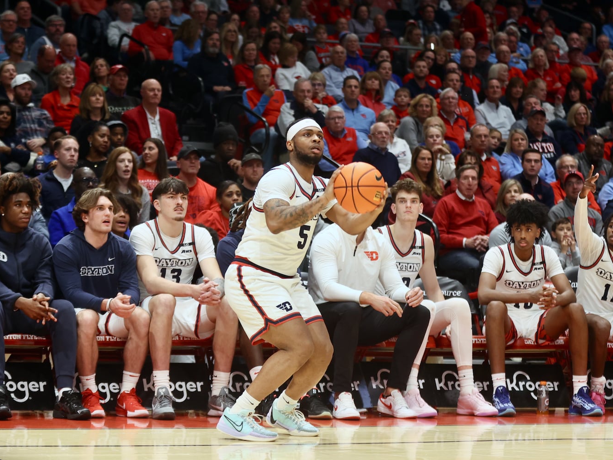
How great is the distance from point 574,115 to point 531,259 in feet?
20.8

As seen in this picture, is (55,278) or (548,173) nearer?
(55,278)

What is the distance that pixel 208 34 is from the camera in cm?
1213

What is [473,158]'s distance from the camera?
1012cm

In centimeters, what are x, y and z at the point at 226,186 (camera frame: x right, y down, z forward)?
(-82, -44, 871)

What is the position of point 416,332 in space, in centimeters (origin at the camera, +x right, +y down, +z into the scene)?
(89, 82, 678)

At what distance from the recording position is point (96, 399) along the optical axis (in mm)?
6377

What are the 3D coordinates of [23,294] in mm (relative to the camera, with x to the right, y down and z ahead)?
(-2220, 504, 6658)

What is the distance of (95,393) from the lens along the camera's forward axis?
6.39m

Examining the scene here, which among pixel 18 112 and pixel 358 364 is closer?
pixel 358 364

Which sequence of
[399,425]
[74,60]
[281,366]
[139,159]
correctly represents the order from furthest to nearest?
[74,60] > [139,159] > [399,425] > [281,366]

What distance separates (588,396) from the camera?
23.3 ft

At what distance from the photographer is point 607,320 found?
7562 mm

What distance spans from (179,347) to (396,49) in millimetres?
9344

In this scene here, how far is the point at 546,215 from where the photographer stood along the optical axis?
301 inches

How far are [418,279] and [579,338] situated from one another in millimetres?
1648

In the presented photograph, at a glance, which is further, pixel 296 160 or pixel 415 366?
pixel 415 366

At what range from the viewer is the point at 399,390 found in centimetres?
675

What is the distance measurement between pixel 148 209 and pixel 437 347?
10.7ft

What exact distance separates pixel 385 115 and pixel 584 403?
5.38 meters

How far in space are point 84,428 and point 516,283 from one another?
3.93 m

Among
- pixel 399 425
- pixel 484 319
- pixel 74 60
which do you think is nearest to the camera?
pixel 399 425

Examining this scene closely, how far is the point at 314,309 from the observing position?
5.53 meters
